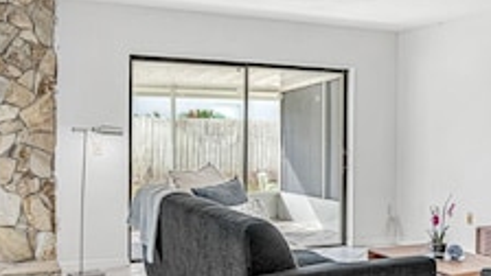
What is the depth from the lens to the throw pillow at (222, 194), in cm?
473.4
